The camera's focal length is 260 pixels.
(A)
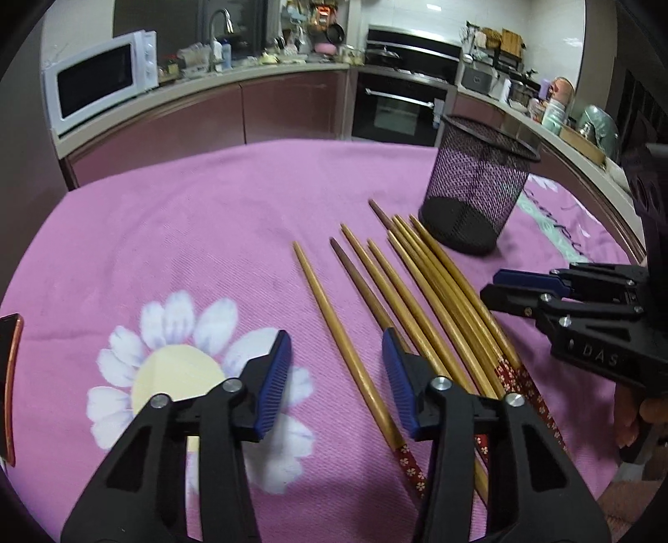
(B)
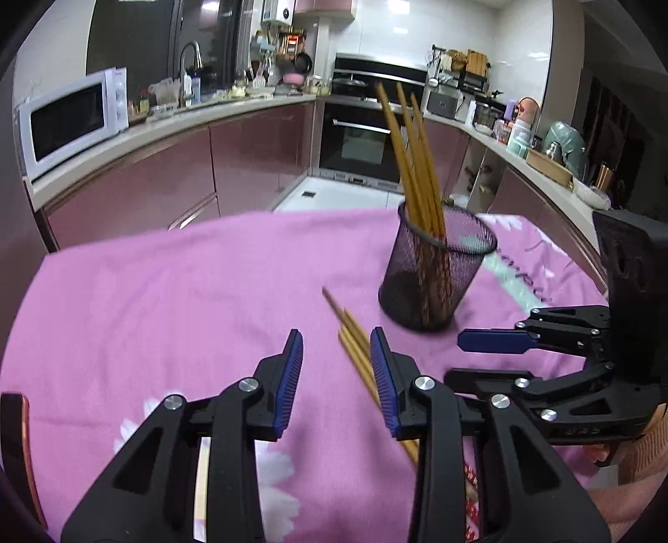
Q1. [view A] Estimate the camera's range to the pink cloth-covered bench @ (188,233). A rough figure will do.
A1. The pink cloth-covered bench @ (188,233) sits about 7 in away.

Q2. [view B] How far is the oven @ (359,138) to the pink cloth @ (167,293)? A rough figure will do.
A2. Around 85 in, point to point.

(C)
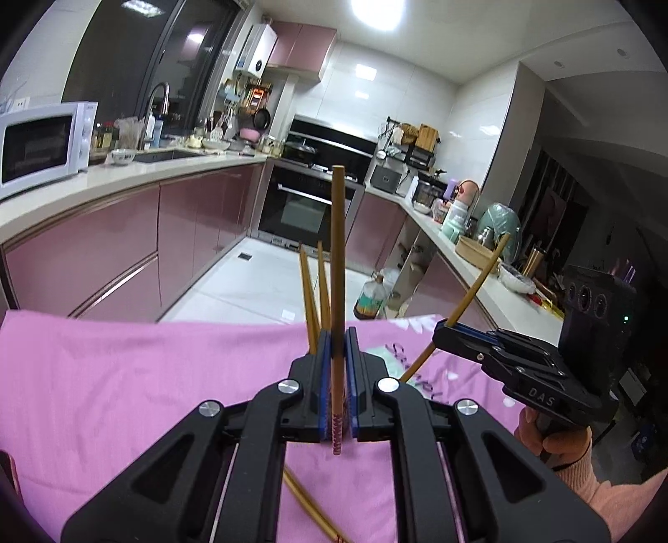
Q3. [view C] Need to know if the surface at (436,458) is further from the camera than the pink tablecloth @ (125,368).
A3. no

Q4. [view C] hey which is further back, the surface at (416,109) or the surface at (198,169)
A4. I think the surface at (416,109).

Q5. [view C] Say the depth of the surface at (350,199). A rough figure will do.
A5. The depth is 85 in.

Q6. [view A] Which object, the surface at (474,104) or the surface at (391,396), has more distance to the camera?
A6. The surface at (474,104), it's more distant.

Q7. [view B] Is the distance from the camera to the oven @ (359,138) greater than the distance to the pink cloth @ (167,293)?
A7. yes

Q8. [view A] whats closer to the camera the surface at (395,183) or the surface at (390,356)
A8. Looks like the surface at (390,356).

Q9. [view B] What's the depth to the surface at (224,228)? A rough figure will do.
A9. 12 in from the camera.

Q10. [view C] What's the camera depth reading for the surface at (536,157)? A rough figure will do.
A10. 93 in, roughly.

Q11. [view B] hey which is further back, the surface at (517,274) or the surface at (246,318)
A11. The surface at (517,274), I'd say.

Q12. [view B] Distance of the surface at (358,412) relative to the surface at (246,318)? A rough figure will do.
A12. Estimated: 5 in.

